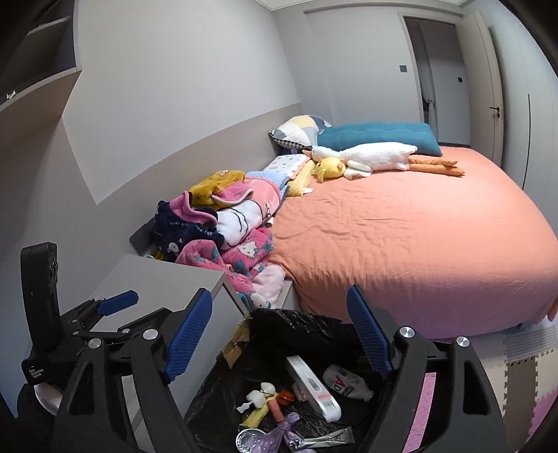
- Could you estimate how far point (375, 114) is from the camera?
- Around 2129mm.
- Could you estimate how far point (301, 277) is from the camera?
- Around 789mm.
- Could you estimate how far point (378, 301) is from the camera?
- Around 693mm.
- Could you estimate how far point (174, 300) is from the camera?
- Around 400mm.
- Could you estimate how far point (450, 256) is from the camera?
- Around 610mm.
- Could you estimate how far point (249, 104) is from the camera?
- Around 1362mm.
